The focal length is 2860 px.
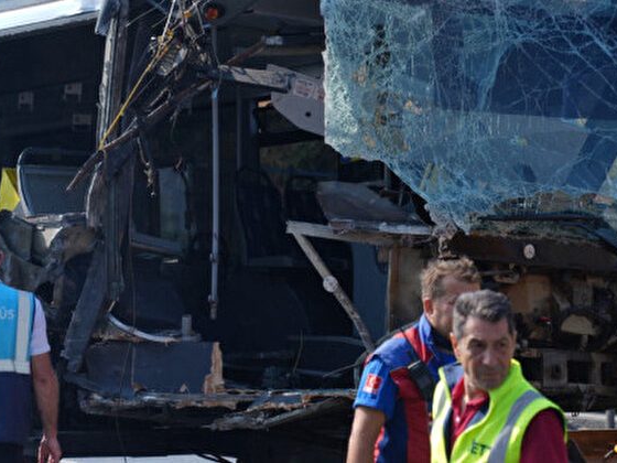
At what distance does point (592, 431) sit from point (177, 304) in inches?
175

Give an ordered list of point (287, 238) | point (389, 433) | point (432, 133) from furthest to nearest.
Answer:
1. point (287, 238)
2. point (432, 133)
3. point (389, 433)

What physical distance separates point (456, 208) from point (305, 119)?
162cm

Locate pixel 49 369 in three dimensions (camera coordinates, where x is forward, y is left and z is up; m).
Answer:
(11.92, 1.08, -0.58)

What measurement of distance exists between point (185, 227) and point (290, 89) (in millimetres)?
3408

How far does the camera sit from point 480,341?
7.75 metres

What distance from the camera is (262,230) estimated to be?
18.6 meters

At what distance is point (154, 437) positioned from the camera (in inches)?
670

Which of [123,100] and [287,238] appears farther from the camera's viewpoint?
[287,238]

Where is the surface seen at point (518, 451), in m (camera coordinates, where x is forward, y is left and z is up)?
(7.56, -0.56, -0.58)

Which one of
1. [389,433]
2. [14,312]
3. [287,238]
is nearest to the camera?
[389,433]

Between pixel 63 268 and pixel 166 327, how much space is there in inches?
50.6

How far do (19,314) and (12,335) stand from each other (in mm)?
90

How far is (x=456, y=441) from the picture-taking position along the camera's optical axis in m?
7.87

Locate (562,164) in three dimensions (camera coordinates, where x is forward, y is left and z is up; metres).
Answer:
(15.36, -1.36, 0.36)

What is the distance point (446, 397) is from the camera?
8.19 m

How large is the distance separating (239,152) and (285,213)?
51 centimetres

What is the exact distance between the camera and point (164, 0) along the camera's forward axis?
51.2ft

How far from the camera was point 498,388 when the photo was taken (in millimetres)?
7738

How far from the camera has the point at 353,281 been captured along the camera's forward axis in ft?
56.5

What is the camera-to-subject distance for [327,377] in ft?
53.7

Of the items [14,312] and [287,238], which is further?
[287,238]

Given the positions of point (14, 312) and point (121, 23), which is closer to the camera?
point (14, 312)
